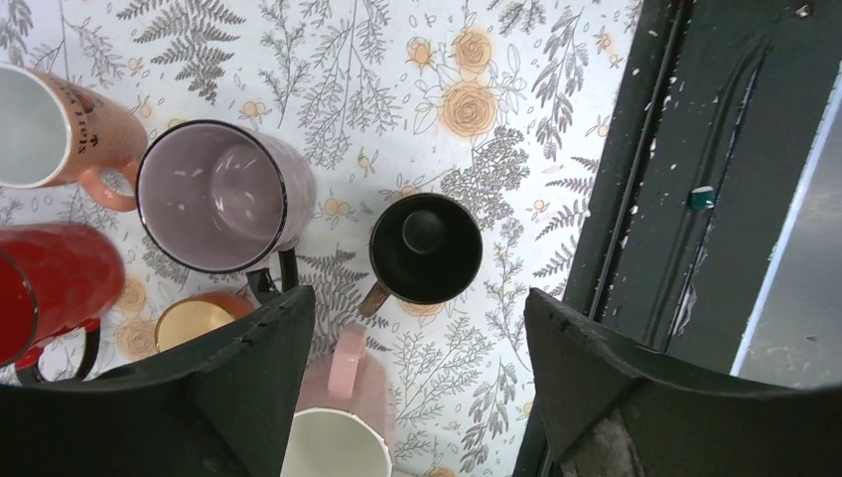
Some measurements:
is the pink mug at (341, 444) too far away for the fingertips if they can only reach 30 centimeters? (yes/no) no
which direction should the gripper slide sideways so it gets closer to the black handle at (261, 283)? left
Horizontally, is the lilac mug at (226, 183) to the left or right of the gripper in the frame? left
To drag the black handle across to the pink mug at (341, 444), does it go up or down in the image? down
In the image, is the pink mug at (341, 444) up or down from the lilac mug at (226, 183)? down
